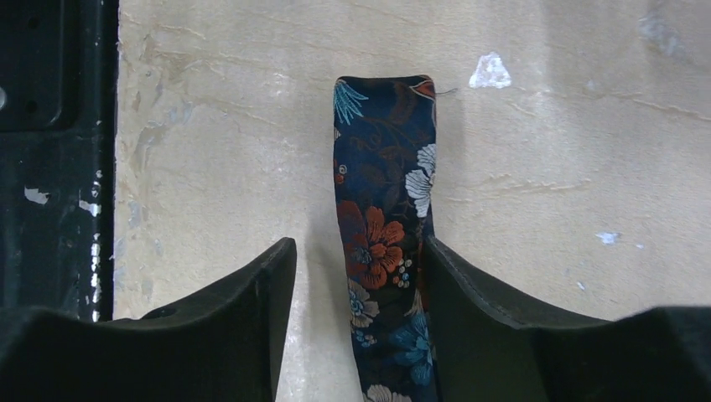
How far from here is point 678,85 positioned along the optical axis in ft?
0.485

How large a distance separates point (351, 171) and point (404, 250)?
0.035 metres

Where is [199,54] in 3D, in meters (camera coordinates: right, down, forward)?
(-0.079, -0.074, 0.175)

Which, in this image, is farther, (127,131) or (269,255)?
(127,131)

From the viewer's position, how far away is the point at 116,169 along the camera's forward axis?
17.8 centimetres

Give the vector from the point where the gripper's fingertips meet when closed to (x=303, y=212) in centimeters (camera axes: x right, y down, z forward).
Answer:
(-2.5, -1.3, 1.6)

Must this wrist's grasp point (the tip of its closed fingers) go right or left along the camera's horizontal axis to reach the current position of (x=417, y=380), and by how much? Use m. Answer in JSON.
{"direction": "right", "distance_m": 0.024}

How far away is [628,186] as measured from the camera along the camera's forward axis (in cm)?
14.9

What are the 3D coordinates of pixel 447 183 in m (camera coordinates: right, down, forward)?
(0.037, -0.010, 0.158)

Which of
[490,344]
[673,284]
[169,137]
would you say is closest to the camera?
[490,344]

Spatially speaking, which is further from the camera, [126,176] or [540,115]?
[126,176]

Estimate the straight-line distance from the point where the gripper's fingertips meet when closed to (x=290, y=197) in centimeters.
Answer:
4.1

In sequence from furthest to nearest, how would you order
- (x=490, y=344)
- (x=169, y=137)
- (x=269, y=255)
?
(x=169, y=137)
(x=269, y=255)
(x=490, y=344)

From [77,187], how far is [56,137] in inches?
1.09

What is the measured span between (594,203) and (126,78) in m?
0.225

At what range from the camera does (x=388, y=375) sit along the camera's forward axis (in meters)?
0.144

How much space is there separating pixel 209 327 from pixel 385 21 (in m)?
0.150

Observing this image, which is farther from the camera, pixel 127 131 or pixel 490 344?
pixel 127 131

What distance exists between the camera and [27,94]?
0.575ft

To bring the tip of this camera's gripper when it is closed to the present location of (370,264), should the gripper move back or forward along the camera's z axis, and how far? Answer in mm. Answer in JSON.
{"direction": "back", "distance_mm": 25}

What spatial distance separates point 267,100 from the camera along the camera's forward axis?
17.0cm

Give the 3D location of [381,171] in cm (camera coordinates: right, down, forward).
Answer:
(0.6, -1.1, 11.6)

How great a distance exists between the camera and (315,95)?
0.167m

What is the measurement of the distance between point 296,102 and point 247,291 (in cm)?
10.5

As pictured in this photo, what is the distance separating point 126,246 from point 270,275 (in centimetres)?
11.4

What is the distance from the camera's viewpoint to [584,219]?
5.93 inches

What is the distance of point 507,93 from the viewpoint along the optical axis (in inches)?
6.15
